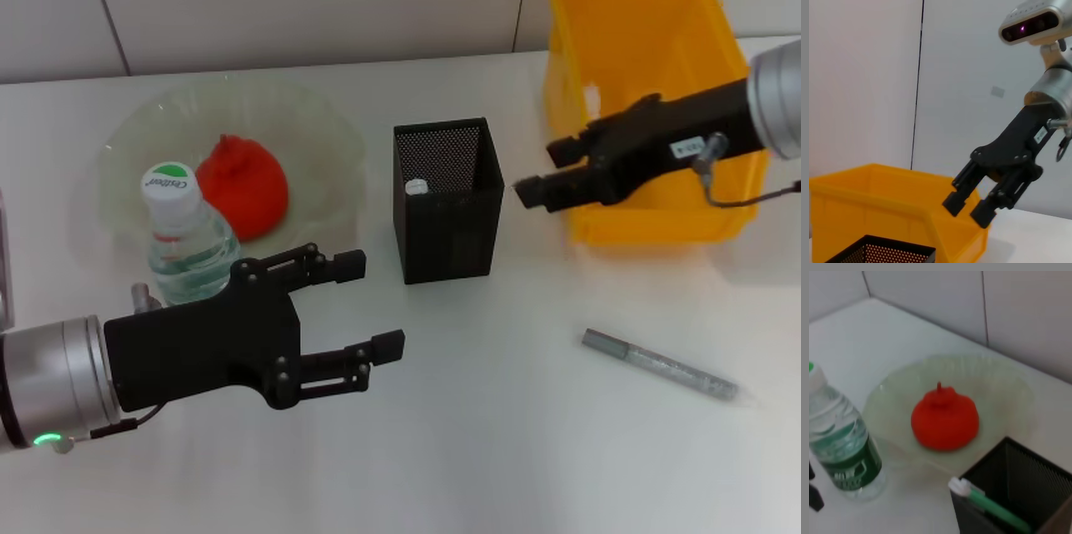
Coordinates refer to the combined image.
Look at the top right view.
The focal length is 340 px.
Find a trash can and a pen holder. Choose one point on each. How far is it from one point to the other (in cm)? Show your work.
Trash can: pixel (882, 191), depth ≈ 54.7 cm
Pen holder: pixel (876, 254), depth ≈ 32.2 cm
Gap in the image plane ≈ 6.6 cm
Depth gap = 54.7 - 32.2 = 22.5 cm
Total distance = √(gap in the image plane² + depth gap²) = √(6.6² + 22.5²) = 23.4 cm
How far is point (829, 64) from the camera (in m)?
0.552
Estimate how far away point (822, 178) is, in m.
0.459
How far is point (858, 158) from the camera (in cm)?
65.7
